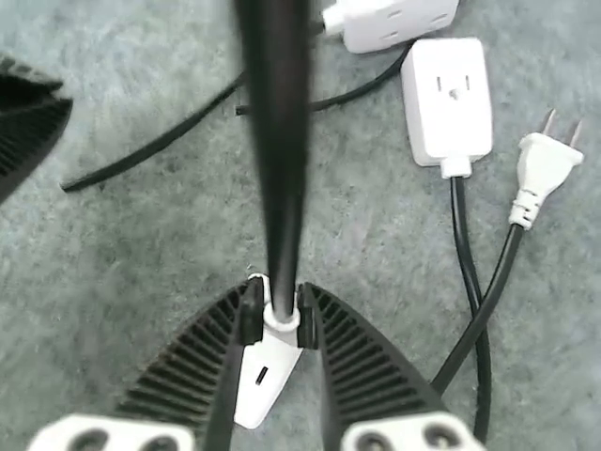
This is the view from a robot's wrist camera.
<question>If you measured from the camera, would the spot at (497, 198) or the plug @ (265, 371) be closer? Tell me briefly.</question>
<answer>The plug @ (265, 371), it seems.</answer>
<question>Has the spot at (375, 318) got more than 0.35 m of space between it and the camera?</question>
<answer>no</answer>
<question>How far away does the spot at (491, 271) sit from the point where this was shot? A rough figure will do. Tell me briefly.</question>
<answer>0.19 m.</answer>
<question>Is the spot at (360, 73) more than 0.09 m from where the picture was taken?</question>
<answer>yes</answer>
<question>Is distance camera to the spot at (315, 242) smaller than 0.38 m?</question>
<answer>yes</answer>
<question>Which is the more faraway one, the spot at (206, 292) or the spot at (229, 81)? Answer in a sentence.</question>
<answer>I'd go with the spot at (229, 81).</answer>
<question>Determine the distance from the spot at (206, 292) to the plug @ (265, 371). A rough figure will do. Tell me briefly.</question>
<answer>approx 0.04 m</answer>
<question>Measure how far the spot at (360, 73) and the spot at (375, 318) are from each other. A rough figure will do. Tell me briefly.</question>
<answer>Roughly 0.12 m.</answer>
